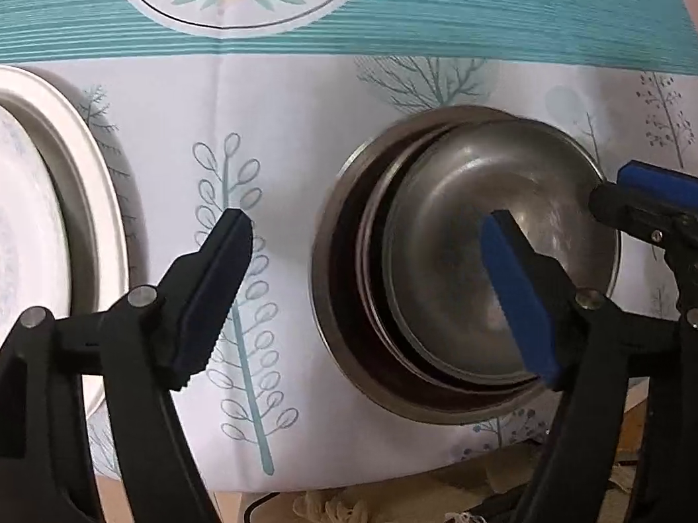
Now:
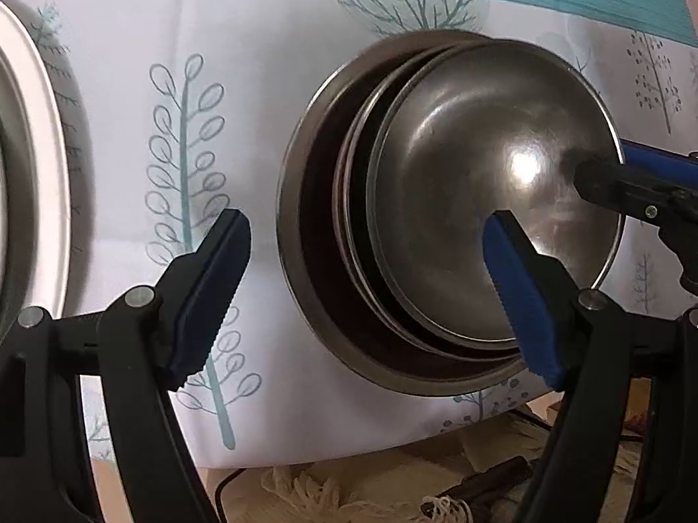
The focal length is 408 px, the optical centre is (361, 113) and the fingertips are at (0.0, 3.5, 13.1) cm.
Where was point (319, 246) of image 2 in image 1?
[346, 302]
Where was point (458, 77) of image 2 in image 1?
[468, 148]
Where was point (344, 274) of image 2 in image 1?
[367, 324]
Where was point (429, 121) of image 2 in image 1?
[443, 186]
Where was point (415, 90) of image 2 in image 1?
[430, 160]
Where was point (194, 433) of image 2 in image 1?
[236, 460]
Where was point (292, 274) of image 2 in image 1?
[324, 325]
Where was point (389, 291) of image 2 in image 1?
[402, 337]
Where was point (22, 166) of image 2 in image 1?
[82, 232]
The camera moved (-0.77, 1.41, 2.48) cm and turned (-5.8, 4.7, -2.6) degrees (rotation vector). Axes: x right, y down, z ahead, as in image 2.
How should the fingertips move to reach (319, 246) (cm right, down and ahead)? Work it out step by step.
In image 1: (346, 302)
Lens distortion: large, but it has little effect on this depth
Corrected for the turn = (346, 302) rotated by (5.8, -4.7, 2.6) degrees = (306, 253)
Parallax in x = 306 - 319 = -13 px
Pixels from centre = 306 - 361 = -55 px
Depth = (focal length * move right - pixels from centre * move ahead) / parallax = (408 * (-0.77) - (-55) * 2.48) / (-13) = (-314.16 - (-136.4)) / (-13) = -177.76 / (-13) = 13.7 cm
Right of the camera: about -1.5 cm
Down from the camera: about 4.7 cm
From the fingertips = (right, down, depth) - fingertips = (-1.5, 4.7, 13.7) - (0.0, 3.5, 13.1) = (-1.5, 1.2, 0.6) cm
Would closing now pinch that exact spot? maybe
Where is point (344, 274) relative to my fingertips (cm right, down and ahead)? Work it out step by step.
In image 1: (367, 324)
Lens distortion: large, but it has little effect on this depth
Corrected for the turn = (367, 324) rotated by (5.8, -4.7, 2.6) degrees = (326, 274)
Parallax in x = 326 - 344 = -18 px
Pixels from centre = 326 - 361 = -35 px
Depth = (focal length * move right - pixels from centre * move ahead) / parallax = (408 * (-0.77) - (-35) * 2.48) / (-18) = (-314.16 - (-86.8)) / (-18) = -227.36 / (-18) = 12.6 cm
Right of the camera: about -0.6 cm
Down from the camera: about 5.3 cm
From the fingertips = (right, down, depth) - fingertips = (-0.6, 5.3, 12.6) - (0.0, 3.5, 13.1) = (-0.6, 1.8, -0.5) cm
Would closing now pinch that exact spot? maybe
